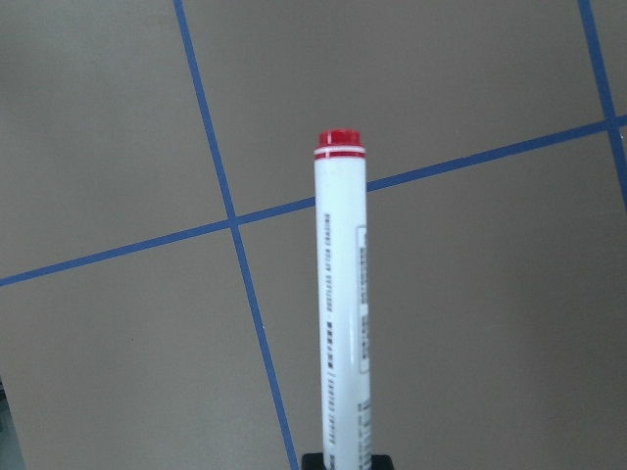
[request] How far would I have to move to get from the spot at (367, 404) to the spot at (225, 44) in a straight line in mm? No need to be exact.
[reply] 476 millimetres
[request] Work out how far the spot at (399, 328) is from the camera's viewpoint. Report lengths in mm. No need to be exact.
[reply] 496 millimetres
[request] How far away from the viewer does the spot at (252, 65) sit in mm? No need to be exact.
[reply] 506 millimetres
